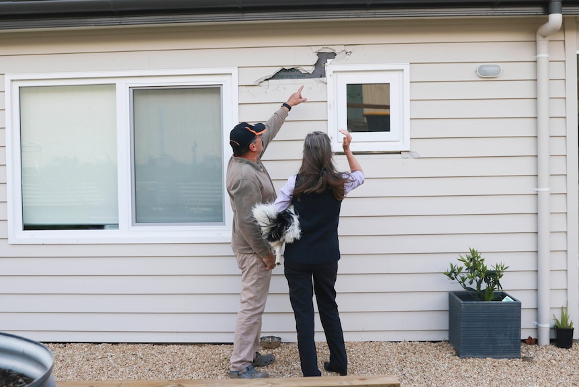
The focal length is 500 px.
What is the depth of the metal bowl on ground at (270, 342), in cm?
386.3
